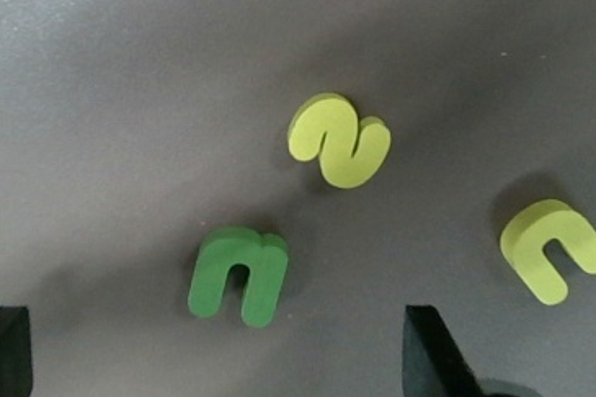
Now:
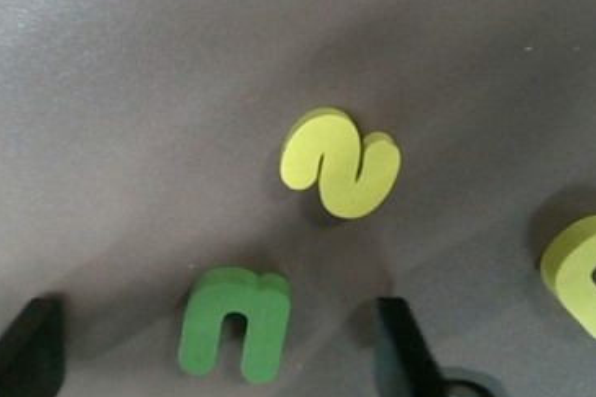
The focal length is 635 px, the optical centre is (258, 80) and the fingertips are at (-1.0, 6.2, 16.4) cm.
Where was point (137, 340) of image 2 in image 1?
[151, 287]
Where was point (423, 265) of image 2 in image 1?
[402, 233]
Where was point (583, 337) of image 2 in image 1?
[532, 302]
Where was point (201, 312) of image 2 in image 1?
[209, 264]
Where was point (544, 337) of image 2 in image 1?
[500, 301]
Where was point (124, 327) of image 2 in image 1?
[140, 276]
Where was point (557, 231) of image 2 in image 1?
[517, 210]
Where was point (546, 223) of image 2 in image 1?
[507, 203]
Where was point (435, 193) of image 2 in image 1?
[416, 172]
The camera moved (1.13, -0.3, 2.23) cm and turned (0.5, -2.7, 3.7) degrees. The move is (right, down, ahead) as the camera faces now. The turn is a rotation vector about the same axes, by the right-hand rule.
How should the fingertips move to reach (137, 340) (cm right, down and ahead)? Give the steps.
In image 1: (151, 287)
Lens distortion: small
Without the rotation = (151, 287) rotated by (-0.5, 2.7, -3.7) degrees = (195, 297)
Disparity in x = 195 - 137 = 58 px
Pixels from centre = 195 - 258 = -63 px
Depth = (focal length * move right - pixels from centre * move ahead) / disparity = (635 * 1.13 - (-63) * 2.23) / 58 = (717.55 - (-140.49)) / 58 = 858.04 / 58 = 14.8 cm
Right of the camera = (x - centre x) * depth / focal length = (137 - 258) * 14.8 / 635 = -2.8 cm
Down from the camera = (y - centre y) * depth / focal length = (340 - 80) * 14.8 / 635 = 6.1 cm
Offset = (right, down, depth) - fingertips = (-2.8, 6.1, 14.8) - (-1.0, 6.2, 16.4) = (-1.8, -0.1, -1.6) cm
Between the fingers? yes
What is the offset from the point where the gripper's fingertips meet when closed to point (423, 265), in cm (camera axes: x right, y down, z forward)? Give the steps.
In image 1: (402, 233)
Lens distortion: small
Without the rotation = (402, 233) rotated by (-0.5, 2.7, -3.7) degrees = (444, 230)
Disparity in y = 230 - 265 = -35 px
Pixels from centre = 230 - 80 = 150 px
Depth = (focal length * move down - pixels from centre * move ahead) / disparity = (635 * (-0.3) - 150 * 2.23) / (-35) = (-190.5 - 334.5) / (-35) = -525 / (-35) = 15.0 cm
Right of the camera = (x - centre x) * depth / focal length = (423 - 258) * 15.0 / 635 = 3.9 cm
Down from the camera = (y - centre y) * depth / focal length = (265 - 80) * 15.0 / 635 = 4.4 cm
Offset = (right, down, depth) - fingertips = (3.9, 4.4, 15.0) - (-1.0, 6.2, 16.4) = (4.9, -1.8, -1.4) cm
Between the fingers? no
